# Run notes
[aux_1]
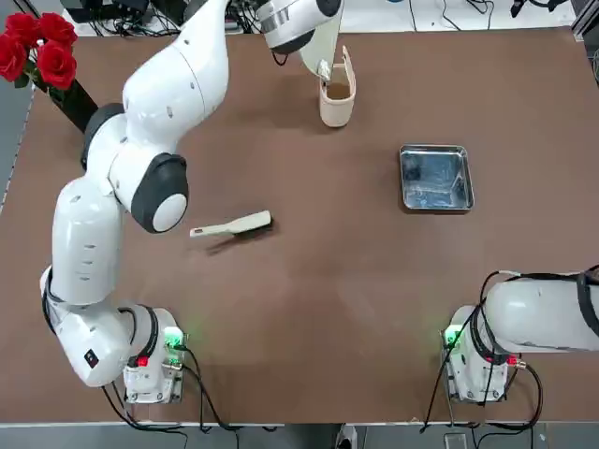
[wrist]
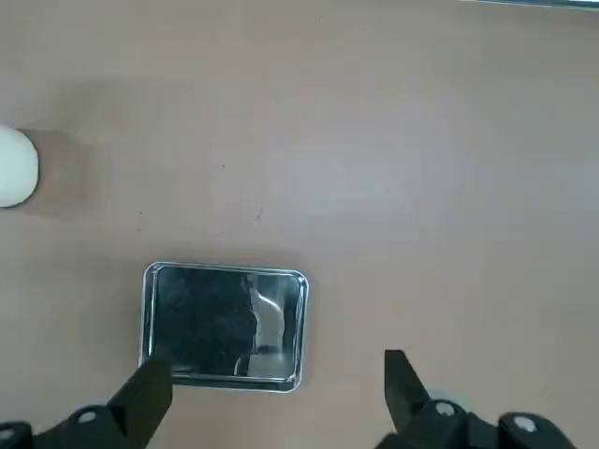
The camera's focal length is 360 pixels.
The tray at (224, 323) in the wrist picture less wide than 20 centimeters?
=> no
